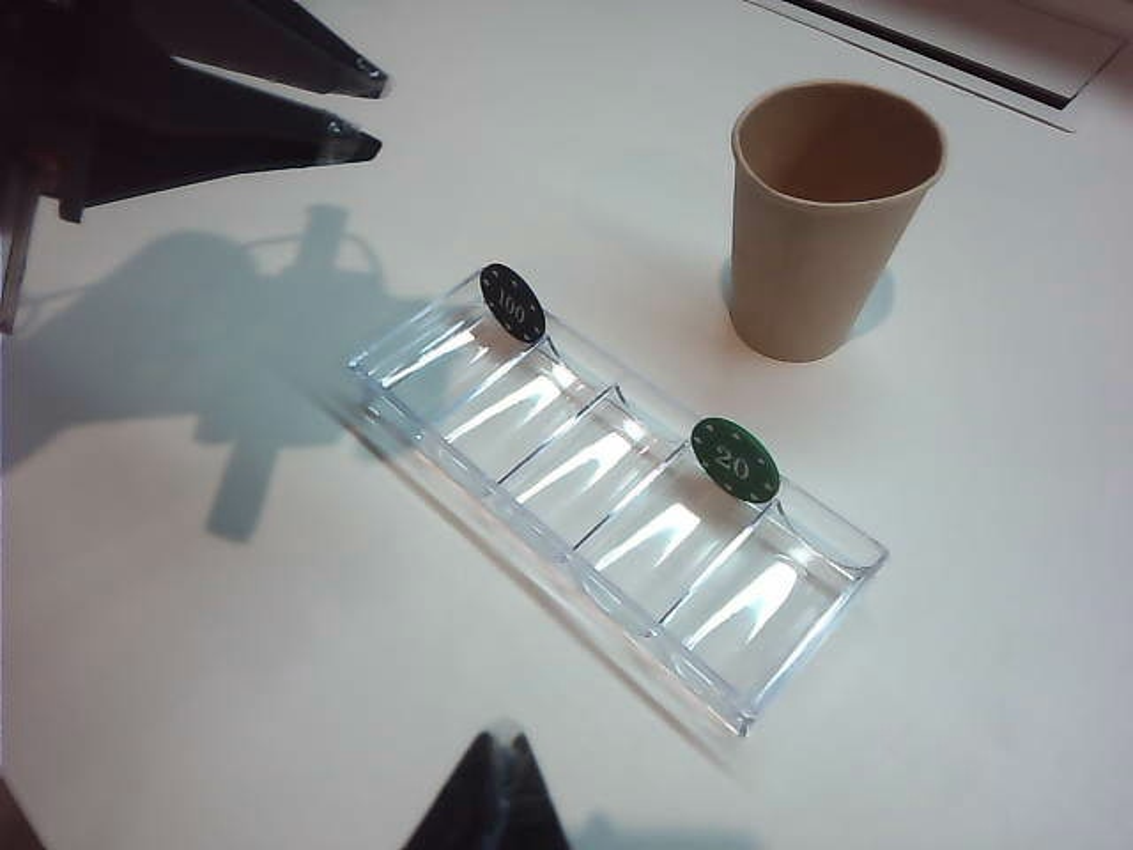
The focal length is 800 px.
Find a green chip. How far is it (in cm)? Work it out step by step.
Location: (733, 459)
Opposite edges: (698, 423), (772, 497)
Size in the image = √((772 - 698)² + (497 - 423)²) = 105 px
True size ≈ 3.8 cm
Distance from the camera = focal length · true size / size in the image = 800 · 3.8 / 105 = 29.0 cm
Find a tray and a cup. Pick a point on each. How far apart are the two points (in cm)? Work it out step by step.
Tray: at (572, 455), depth ≈ 32.7 cm
Cup: at (840, 160), depth ≈ 32.1 cm
Offset across the image ≈ 15.9 cm
Depth offset = 32.7 - 32.1 = 0.6 cm
Total distance = √(offset across the image² + depth offset²) = √(15.9² + 0.6²) = 15.9 cm
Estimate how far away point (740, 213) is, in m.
0.308
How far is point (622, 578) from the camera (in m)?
0.296
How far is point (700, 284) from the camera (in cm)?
38.1
